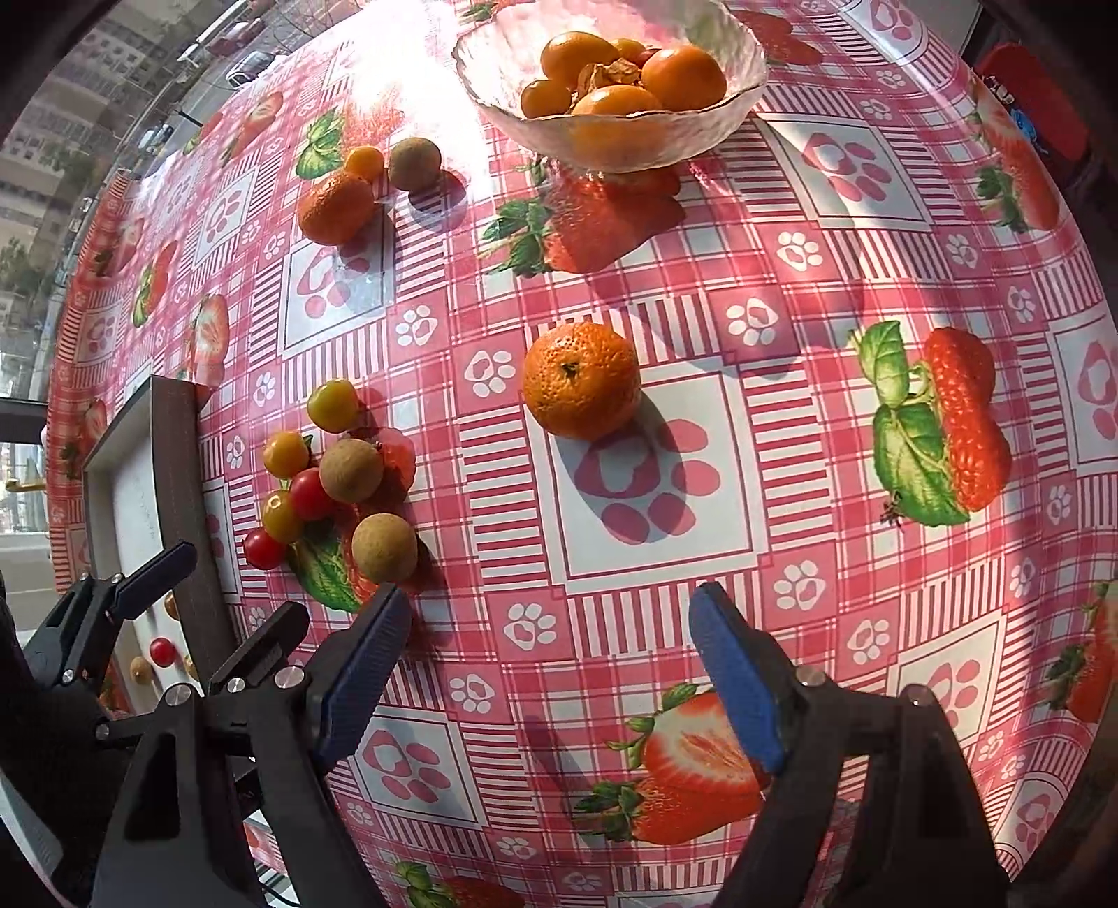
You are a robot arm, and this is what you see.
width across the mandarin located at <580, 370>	3.4 centimetres
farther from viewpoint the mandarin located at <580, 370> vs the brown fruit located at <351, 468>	The brown fruit
